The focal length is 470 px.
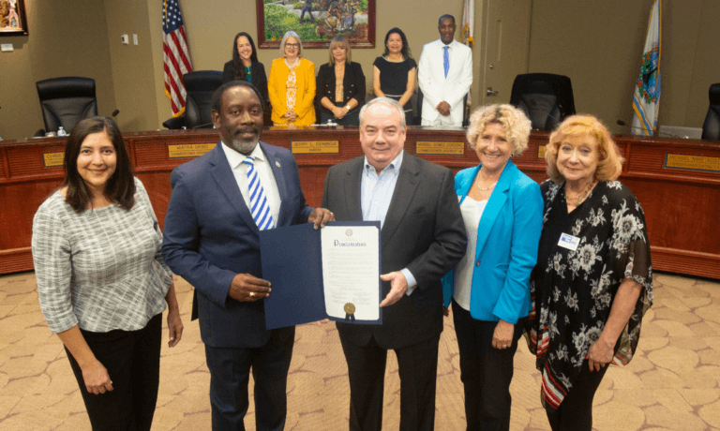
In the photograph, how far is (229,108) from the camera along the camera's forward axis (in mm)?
1504

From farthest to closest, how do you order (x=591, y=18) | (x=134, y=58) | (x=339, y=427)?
1. (x=134, y=58)
2. (x=591, y=18)
3. (x=339, y=427)

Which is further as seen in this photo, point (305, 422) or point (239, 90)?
point (305, 422)

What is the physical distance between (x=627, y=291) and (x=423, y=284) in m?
0.66

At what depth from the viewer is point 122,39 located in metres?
7.13

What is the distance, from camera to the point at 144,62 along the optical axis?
6977 millimetres

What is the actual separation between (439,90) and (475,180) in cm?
345

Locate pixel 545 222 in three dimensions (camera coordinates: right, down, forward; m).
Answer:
(0.67, 0.03, 1.71)

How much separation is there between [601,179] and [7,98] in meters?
7.30

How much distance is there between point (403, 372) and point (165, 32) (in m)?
6.54

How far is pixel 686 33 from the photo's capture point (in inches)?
206

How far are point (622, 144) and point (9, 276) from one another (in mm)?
5220

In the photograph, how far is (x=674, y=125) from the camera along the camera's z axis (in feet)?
18.2

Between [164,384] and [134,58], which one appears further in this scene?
[134,58]

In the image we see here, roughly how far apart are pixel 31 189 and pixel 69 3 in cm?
420

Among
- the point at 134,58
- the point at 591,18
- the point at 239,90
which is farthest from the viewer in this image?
the point at 134,58

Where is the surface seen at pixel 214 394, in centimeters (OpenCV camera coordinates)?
(-52, 64, 168)

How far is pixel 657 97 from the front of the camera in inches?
210

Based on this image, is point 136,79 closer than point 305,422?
No

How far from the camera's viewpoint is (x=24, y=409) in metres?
2.32

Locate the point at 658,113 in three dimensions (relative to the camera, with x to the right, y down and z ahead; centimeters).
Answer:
(353, -120, 556)

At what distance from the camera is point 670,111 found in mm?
5520

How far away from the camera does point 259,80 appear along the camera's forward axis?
5086 millimetres
